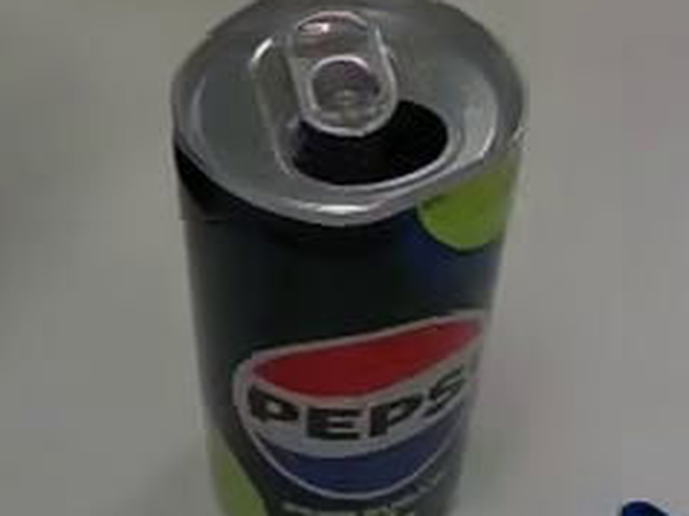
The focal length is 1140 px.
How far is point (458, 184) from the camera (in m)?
0.158
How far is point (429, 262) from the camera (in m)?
0.164
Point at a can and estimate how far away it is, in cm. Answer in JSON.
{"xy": [343, 204], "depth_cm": 15.7}
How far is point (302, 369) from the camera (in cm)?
17.9
